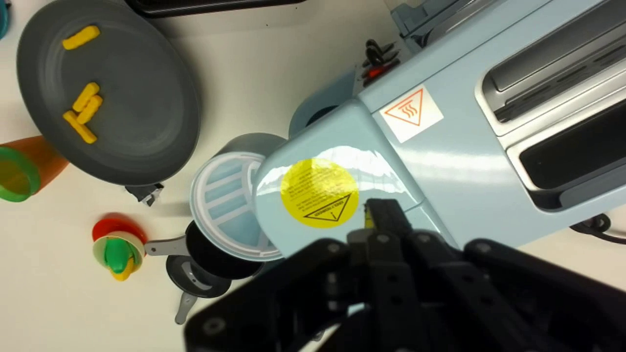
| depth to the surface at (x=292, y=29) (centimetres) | 43 |
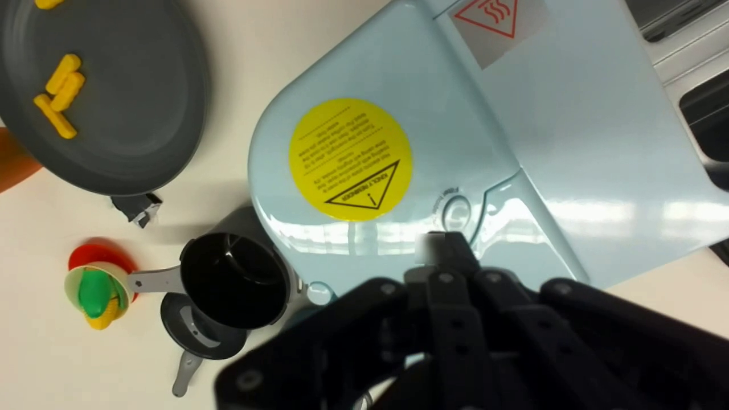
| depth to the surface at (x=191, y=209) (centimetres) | 49 |
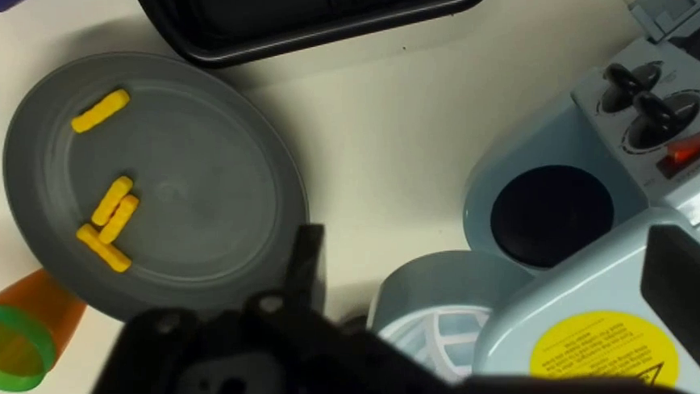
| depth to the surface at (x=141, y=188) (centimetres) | 51 |
